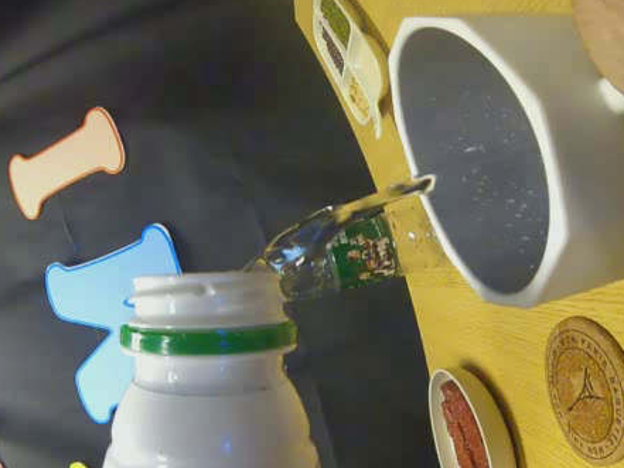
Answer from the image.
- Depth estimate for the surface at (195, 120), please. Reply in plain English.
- 0.846 m.
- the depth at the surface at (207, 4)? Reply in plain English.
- I'd estimate 0.858 m.
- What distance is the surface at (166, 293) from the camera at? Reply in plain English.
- Around 0.091 m.
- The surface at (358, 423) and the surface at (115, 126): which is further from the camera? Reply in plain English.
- Probably the surface at (115, 126).
